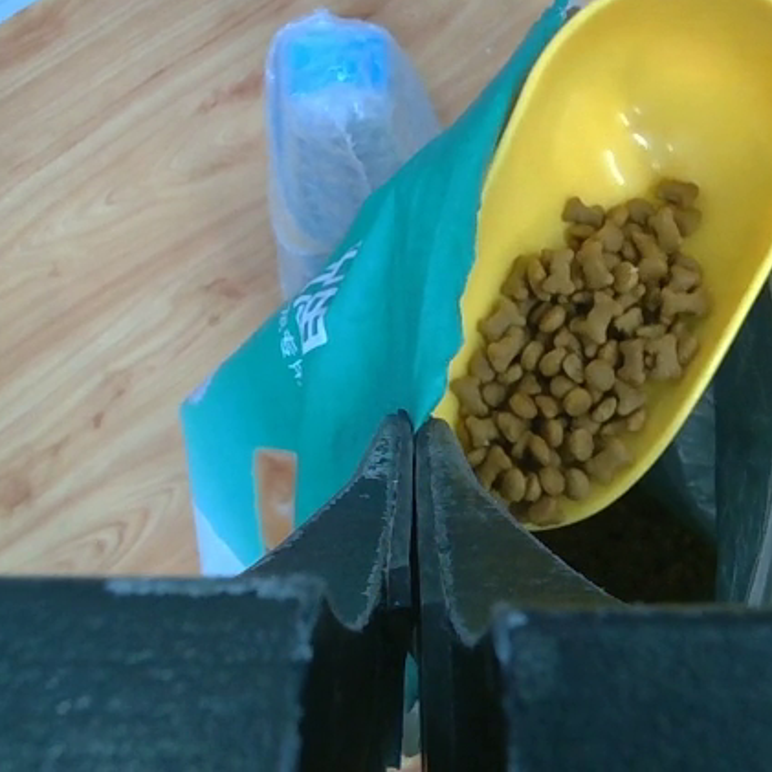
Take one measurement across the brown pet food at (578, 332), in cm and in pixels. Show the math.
Actual span ≈ 3.6 cm
Opposite edges: (502, 284), (654, 380)
Span in pixels = √((654 - 502)² + (380 - 284)²) = 180 px
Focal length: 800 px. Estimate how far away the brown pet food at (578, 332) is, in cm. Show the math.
Distance from the camera = focal length × actual span / span in pixels = 800 × 3.6 / 180 = 16.0 cm
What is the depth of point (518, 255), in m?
0.165
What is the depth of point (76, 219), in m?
0.509
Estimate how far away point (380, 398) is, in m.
0.158
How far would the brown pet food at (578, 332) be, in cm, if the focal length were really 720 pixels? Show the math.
Distance from the camera = focal length × actual span / span in pixels = 720 × 3.6 / 180 = 14.4 cm
